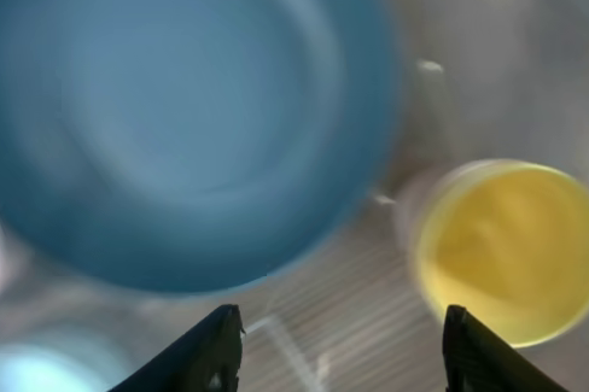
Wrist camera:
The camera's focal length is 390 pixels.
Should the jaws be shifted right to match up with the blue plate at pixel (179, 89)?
no

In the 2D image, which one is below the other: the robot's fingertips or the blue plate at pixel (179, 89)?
The robot's fingertips appear below the blue plate at pixel (179, 89) in the 2D image.

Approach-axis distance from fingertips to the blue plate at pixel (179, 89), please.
The blue plate at pixel (179, 89): 0.148 m.

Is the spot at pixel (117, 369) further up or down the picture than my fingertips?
In the picture, the spot at pixel (117, 369) appears further down.

